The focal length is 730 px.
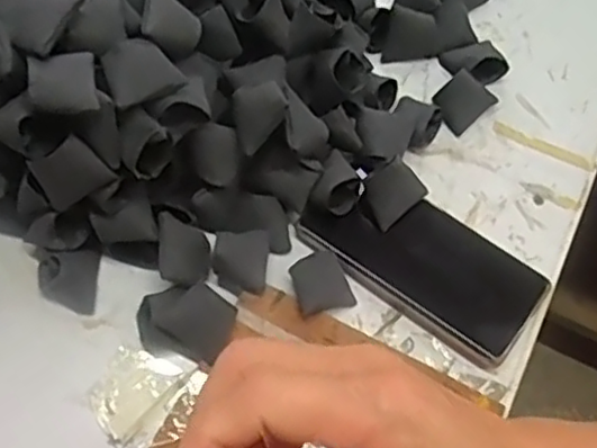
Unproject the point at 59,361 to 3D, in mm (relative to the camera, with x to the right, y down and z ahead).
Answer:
(-148, 85, 458)

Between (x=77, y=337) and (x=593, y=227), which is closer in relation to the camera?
(x=77, y=337)

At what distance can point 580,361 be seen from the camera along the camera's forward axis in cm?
122.1

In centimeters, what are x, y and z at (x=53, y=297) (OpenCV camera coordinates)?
(-15.6, 4.7, 47.4)

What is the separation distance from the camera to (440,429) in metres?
0.210

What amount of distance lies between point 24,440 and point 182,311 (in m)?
0.117

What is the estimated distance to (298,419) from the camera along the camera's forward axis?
0.208 meters

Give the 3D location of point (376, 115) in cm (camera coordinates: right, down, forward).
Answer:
(5.4, -7.6, 50.9)

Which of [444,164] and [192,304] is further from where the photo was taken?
[444,164]

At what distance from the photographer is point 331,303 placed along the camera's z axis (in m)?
0.476

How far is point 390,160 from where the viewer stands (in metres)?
0.491

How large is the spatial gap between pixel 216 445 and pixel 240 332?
24.7 cm

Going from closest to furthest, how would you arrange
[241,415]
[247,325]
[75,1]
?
[241,415] → [75,1] → [247,325]

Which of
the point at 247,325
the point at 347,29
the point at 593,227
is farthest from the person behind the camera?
the point at 593,227

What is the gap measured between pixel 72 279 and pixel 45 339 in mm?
41

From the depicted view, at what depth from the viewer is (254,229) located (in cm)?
48.5

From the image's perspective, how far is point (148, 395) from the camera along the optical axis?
0.451 meters

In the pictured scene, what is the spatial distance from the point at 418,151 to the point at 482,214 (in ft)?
0.219

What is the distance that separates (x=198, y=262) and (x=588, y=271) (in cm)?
78.5

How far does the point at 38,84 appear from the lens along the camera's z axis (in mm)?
402

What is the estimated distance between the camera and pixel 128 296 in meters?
0.482

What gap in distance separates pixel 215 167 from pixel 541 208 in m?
0.232

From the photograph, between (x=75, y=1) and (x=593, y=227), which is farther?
(x=593, y=227)
